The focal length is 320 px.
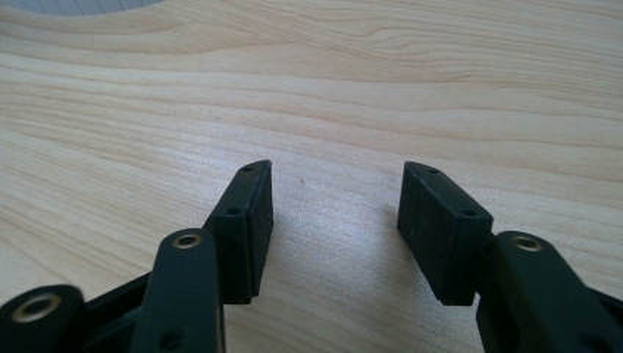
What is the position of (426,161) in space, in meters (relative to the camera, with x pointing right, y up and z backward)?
(0.045, 0.006, -0.123)

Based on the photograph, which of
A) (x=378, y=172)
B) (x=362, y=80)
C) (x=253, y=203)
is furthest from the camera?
(x=362, y=80)

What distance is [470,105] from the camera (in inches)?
5.39

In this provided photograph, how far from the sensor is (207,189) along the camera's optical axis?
0.117 metres

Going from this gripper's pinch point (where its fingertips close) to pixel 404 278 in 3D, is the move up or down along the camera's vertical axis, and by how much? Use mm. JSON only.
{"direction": "down", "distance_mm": 26}

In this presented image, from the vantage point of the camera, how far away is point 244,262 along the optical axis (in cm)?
7.0

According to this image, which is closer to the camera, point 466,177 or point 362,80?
point 466,177

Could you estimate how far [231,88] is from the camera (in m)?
0.141

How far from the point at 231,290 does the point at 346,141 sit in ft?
0.245

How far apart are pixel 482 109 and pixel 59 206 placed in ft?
0.555

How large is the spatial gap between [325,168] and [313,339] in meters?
0.058

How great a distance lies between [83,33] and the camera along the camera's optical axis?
0.522 ft

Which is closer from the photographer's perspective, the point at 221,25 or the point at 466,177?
the point at 466,177

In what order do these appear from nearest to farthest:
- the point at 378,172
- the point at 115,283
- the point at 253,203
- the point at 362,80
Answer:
the point at 253,203 → the point at 115,283 → the point at 378,172 → the point at 362,80

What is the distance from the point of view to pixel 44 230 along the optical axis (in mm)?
109

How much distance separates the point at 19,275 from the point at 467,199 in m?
0.135

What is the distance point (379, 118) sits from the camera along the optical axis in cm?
13.3

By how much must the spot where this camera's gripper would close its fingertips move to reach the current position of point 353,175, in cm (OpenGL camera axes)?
(0.7, 0.7, -0.7)

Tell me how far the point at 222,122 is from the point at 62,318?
0.307 feet

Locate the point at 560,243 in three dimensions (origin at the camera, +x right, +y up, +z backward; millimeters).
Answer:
(85, -23, -108)

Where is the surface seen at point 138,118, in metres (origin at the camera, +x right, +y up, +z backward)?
(-0.072, 0.024, -0.132)

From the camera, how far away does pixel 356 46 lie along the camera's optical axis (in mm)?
155

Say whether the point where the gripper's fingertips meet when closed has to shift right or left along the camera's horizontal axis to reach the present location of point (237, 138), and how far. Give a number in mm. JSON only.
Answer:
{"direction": "left", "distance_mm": 38}

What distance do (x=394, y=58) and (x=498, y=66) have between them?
49mm

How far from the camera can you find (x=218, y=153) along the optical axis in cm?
12.4

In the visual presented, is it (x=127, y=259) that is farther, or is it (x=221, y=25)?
(x=221, y=25)

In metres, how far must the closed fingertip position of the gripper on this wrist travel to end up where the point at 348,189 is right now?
0.007
